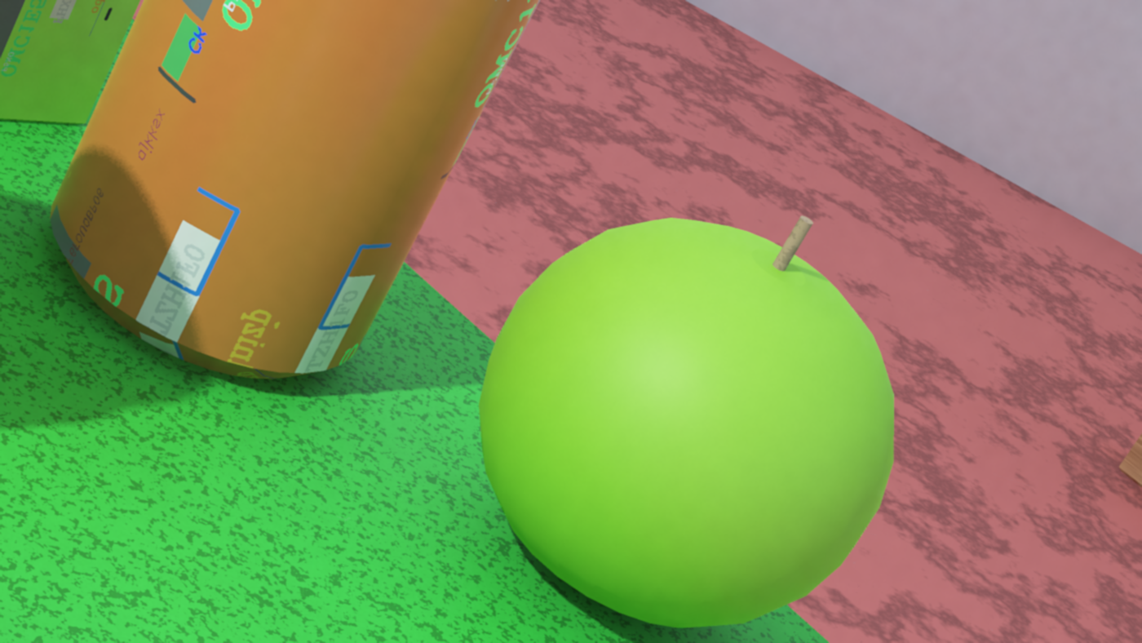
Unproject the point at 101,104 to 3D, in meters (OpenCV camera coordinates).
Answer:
(-0.086, -0.040, 0.471)

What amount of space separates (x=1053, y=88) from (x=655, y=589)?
310.6cm

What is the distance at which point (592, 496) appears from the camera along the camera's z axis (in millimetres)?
436

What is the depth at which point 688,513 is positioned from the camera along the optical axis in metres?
0.432

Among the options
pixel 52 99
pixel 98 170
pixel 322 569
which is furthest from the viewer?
pixel 52 99

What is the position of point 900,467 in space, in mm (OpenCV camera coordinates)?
(325, 143, 2540)

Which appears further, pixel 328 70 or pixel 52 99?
pixel 52 99

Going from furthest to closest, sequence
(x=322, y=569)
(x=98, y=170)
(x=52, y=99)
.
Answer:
1. (x=52, y=99)
2. (x=98, y=170)
3. (x=322, y=569)

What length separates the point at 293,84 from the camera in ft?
1.452

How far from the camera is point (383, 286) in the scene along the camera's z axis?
48.1 cm

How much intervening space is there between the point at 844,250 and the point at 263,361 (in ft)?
8.343

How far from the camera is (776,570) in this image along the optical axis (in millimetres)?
442

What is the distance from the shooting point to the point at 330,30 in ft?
1.437

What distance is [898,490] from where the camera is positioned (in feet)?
8.171

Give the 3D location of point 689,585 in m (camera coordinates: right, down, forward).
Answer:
(0.020, 0.045, 0.441)

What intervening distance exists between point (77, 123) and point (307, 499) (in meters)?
0.122

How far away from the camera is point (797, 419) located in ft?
1.423

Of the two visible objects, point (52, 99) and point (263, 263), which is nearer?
point (263, 263)

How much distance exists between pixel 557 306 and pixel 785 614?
0.300 ft

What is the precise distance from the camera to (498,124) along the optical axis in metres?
2.804

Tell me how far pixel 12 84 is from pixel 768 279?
0.165 metres

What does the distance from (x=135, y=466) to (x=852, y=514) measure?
0.123m

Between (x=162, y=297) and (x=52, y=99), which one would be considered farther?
(x=52, y=99)
